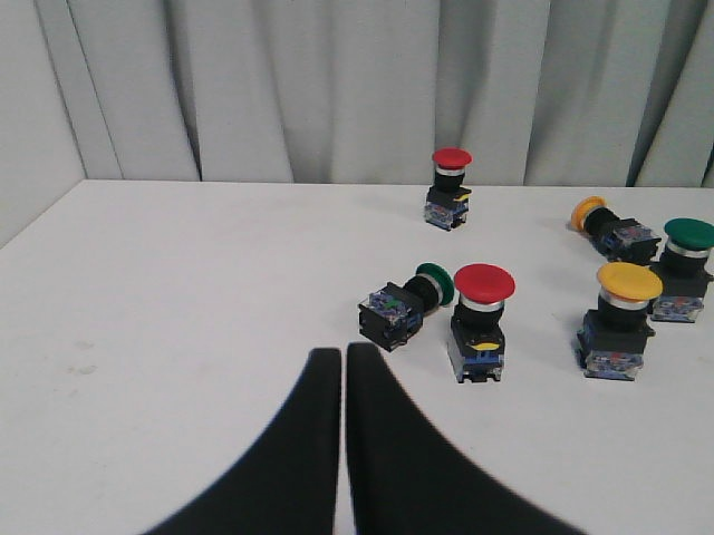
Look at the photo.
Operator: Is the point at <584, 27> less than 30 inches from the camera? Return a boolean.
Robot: true
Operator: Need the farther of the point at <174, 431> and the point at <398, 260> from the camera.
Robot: point at <398, 260>
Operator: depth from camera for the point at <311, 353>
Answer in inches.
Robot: 4.5
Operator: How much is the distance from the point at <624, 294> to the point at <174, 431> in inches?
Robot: 11.5
